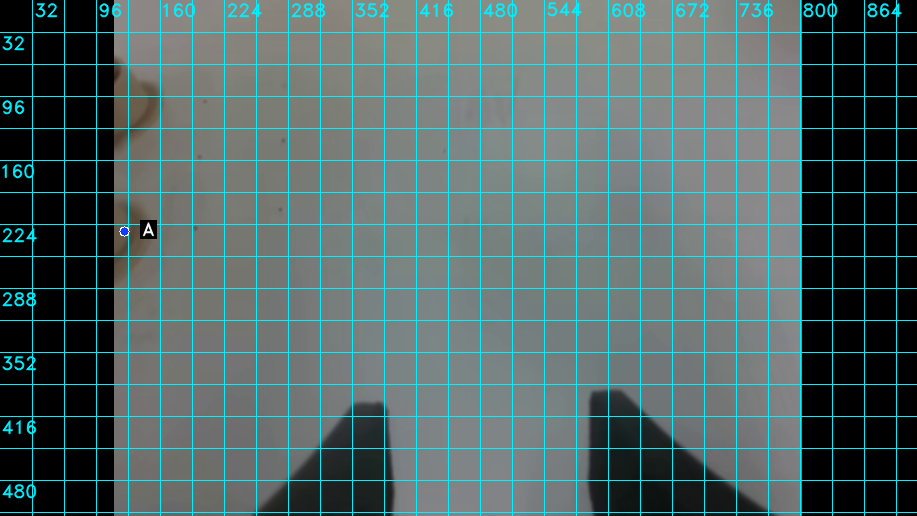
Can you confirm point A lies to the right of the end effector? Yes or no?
no
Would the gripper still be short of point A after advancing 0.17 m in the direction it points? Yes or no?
yes
